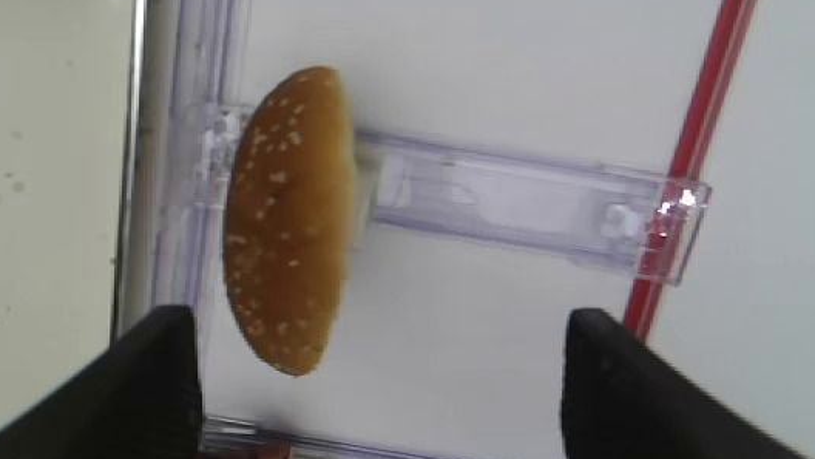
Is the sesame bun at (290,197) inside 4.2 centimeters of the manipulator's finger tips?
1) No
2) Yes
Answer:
1) No
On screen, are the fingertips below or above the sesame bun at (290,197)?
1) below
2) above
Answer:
1) below
